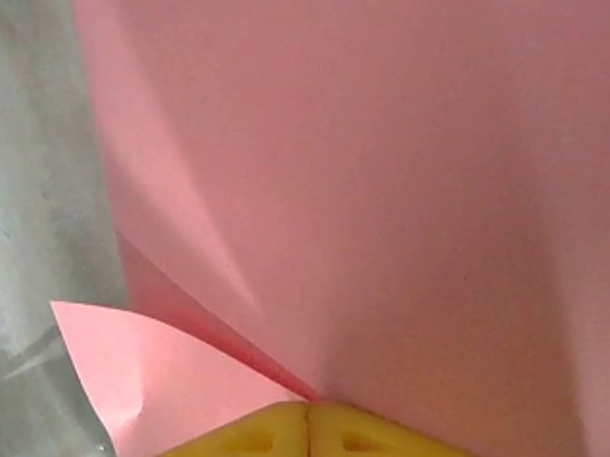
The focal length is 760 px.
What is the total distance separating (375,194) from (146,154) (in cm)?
4.9

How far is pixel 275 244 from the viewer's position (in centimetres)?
9.3

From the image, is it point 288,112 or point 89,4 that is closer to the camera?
point 288,112

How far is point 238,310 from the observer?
0.353 ft

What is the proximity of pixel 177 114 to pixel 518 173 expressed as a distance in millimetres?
55

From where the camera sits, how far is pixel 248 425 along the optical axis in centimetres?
8.5

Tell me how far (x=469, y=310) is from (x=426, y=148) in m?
0.016

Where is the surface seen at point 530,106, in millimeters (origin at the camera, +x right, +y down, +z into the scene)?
(17, -9, 57)

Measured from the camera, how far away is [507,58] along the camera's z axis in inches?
2.24

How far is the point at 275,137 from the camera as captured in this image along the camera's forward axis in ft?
0.280

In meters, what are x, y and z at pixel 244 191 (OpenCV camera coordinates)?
(-0.008, -0.005, 0.095)

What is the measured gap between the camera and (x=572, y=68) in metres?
0.053

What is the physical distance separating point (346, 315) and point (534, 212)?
0.104ft

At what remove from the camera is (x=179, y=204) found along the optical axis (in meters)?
0.110

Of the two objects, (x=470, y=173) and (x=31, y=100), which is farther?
(x=31, y=100)

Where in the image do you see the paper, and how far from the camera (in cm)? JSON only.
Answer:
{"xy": [361, 35], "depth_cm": 6.9}

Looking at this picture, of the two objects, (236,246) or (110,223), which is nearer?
(236,246)

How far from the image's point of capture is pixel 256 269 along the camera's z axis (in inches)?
3.93
